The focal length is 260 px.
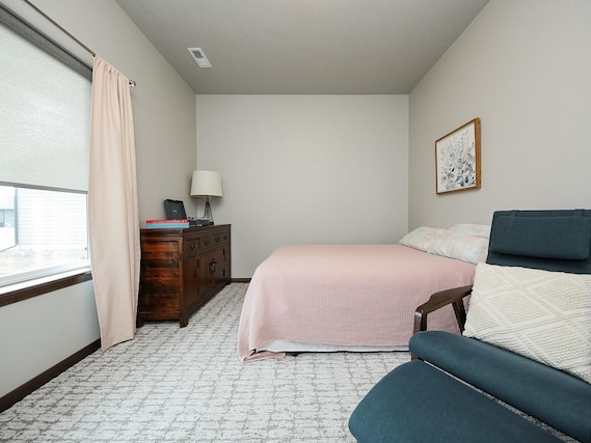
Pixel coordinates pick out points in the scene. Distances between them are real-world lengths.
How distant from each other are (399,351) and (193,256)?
2051 mm

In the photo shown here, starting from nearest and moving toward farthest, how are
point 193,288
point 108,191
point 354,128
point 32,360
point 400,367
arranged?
1. point 400,367
2. point 32,360
3. point 108,191
4. point 193,288
5. point 354,128

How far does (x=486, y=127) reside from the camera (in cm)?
222

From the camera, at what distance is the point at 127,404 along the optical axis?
146cm

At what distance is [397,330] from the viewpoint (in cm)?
181

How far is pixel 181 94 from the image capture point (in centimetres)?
350

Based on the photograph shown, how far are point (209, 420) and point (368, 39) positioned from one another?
3.38 meters

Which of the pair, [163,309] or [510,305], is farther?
[163,309]

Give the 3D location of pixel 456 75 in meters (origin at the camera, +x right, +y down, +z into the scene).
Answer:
(1.70, -1.54, 2.66)

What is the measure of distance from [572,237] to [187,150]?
3.94 metres

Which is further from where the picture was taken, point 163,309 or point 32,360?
point 163,309

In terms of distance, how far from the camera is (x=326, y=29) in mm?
2506

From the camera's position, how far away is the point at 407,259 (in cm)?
217

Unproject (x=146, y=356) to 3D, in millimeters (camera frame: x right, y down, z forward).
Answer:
(-1083, 988, 1943)

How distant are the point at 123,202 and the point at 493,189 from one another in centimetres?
309

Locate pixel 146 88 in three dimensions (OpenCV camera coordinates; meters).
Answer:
(-1.54, -1.38, 2.76)

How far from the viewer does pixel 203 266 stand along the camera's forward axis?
9.50 feet

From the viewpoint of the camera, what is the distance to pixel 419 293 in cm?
177

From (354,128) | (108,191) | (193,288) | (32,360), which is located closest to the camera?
(32,360)

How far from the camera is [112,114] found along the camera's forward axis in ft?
7.02

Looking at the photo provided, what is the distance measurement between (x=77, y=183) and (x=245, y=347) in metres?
1.74

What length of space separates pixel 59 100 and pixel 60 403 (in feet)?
6.27

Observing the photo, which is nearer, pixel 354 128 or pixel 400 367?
pixel 400 367
